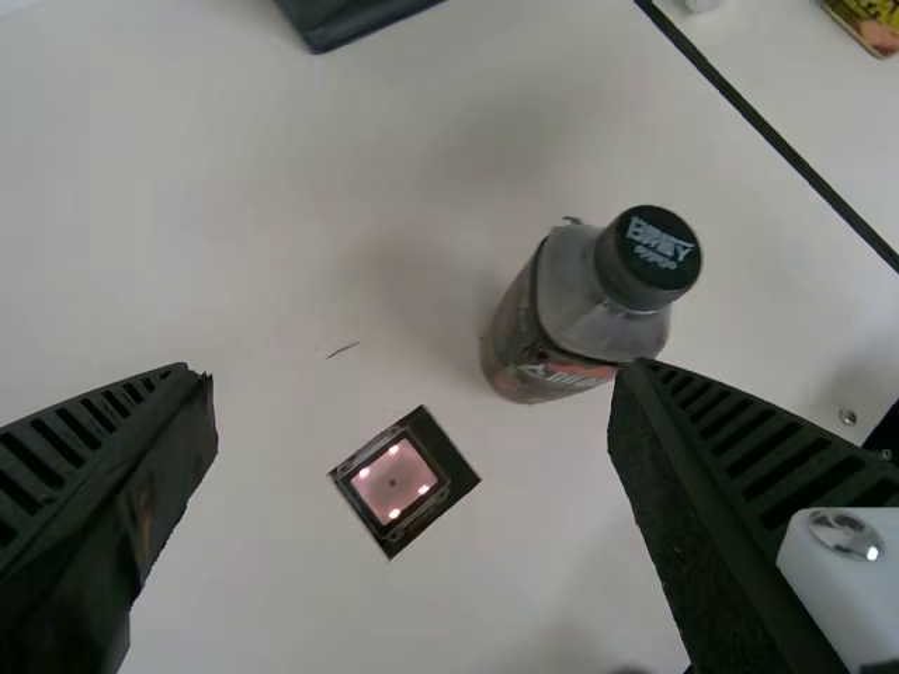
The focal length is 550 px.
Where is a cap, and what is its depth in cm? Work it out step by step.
Position in the image: (648, 256)
Opposite edges: (608, 293), (687, 224)
Apparent size = sqrt((687 - 608)^2 + (293 - 224)^2) = 105 px
Actual size ≈ 4.1 cm
Distance from the camera = focal length * actual size / apparent size = 550 * 4.1 / 105 = 21.5 cm
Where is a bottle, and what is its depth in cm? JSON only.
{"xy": [585, 309], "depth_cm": 23.5}
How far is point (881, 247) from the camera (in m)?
0.450
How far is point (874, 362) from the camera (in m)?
0.415
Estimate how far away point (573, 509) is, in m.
0.339
